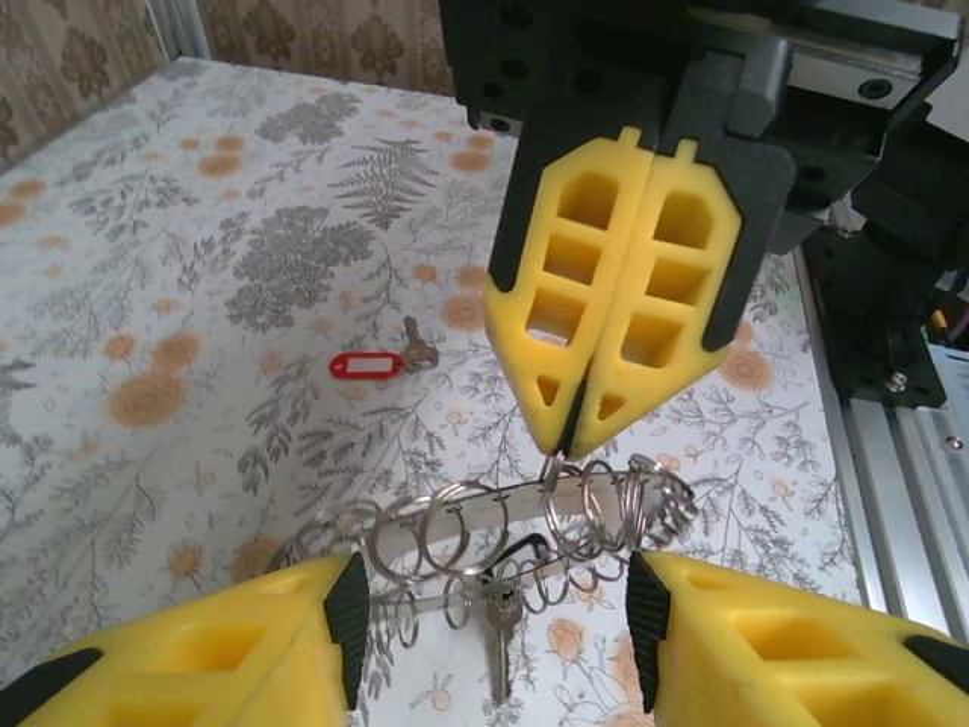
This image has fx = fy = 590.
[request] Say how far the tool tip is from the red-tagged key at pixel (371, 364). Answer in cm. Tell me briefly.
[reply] 31.7 centimetres from the fingertips.
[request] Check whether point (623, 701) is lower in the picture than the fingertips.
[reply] Yes.
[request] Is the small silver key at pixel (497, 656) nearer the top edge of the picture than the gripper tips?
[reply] No.
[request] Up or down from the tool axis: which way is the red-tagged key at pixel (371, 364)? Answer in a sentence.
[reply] Move the gripper down.
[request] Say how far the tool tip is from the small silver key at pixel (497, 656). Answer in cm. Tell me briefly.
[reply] 21.3 centimetres from the fingertips.
